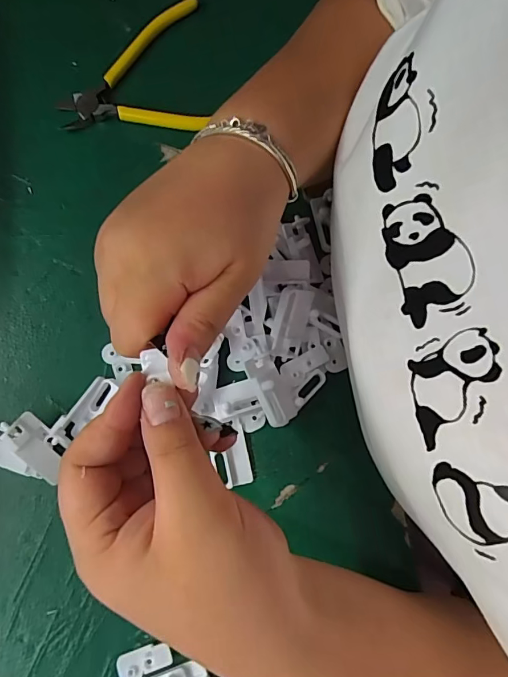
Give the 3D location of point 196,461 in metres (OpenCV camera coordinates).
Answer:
(-0.023, 0.047, 0.170)

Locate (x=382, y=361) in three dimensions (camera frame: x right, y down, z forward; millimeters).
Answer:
(61, 11, 224)

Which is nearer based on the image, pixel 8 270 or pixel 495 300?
pixel 495 300

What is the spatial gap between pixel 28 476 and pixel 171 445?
170 millimetres

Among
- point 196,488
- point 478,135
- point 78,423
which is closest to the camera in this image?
point 196,488

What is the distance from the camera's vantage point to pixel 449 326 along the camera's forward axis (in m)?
0.206

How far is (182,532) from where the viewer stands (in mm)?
158

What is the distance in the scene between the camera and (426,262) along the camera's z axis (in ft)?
0.688

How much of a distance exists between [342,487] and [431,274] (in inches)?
6.46

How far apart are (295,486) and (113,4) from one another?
0.401 metres

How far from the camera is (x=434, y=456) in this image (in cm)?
19.9

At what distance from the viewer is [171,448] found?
0.168 m

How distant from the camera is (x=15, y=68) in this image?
1.076ft

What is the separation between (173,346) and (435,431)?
116mm

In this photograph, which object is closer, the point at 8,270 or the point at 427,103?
the point at 427,103

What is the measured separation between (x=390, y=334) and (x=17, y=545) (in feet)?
0.865

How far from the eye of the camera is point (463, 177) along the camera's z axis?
0.192 m

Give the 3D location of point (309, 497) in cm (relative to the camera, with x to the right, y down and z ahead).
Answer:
(3.5, 10.5, 30.4)

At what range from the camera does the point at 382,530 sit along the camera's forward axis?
308 millimetres

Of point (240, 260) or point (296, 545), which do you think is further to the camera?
point (296, 545)

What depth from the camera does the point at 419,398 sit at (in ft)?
0.675

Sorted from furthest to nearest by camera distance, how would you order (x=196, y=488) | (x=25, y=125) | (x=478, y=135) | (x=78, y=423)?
(x=25, y=125), (x=78, y=423), (x=478, y=135), (x=196, y=488)

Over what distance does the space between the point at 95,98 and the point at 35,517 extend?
1.003ft
